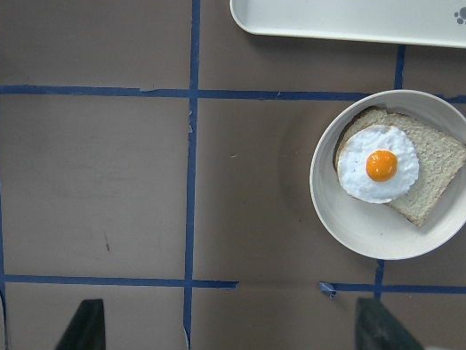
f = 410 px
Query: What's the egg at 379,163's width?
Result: 93 mm.
